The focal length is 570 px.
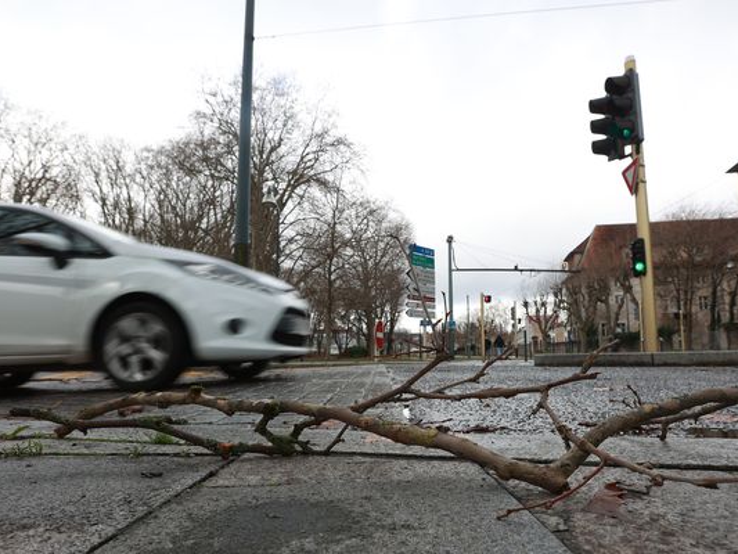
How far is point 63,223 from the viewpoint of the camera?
14.6 ft

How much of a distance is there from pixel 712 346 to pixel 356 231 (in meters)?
29.6

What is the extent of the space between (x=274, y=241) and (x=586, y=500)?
23925 millimetres

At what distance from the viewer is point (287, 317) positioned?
192 inches

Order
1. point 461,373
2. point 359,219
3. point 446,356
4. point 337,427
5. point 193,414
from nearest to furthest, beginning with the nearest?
1. point 446,356
2. point 337,427
3. point 193,414
4. point 461,373
5. point 359,219

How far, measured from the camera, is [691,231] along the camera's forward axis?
3852 centimetres

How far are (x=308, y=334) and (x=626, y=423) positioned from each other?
13.1 feet

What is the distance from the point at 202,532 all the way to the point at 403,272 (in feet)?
127

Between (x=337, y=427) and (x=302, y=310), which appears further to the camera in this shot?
(x=302, y=310)

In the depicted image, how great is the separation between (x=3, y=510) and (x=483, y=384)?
184 inches

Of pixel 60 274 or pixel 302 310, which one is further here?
pixel 302 310

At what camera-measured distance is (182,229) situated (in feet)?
99.0

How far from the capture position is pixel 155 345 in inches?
164

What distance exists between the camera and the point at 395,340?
2200 mm

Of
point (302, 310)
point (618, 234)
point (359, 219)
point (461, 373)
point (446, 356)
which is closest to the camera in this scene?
point (446, 356)

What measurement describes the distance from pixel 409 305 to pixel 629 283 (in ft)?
121

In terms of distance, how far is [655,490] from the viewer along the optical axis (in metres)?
1.51

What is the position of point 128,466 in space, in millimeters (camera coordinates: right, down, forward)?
(-797, 625, 1877)

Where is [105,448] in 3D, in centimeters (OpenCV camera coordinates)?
(-101, 65, 217)

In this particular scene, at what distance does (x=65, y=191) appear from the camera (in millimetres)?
28177

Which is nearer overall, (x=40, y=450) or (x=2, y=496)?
(x=2, y=496)

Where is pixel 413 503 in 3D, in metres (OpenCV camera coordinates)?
(0.11, 0.57, 1.42)

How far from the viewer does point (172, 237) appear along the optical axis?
97.2 feet
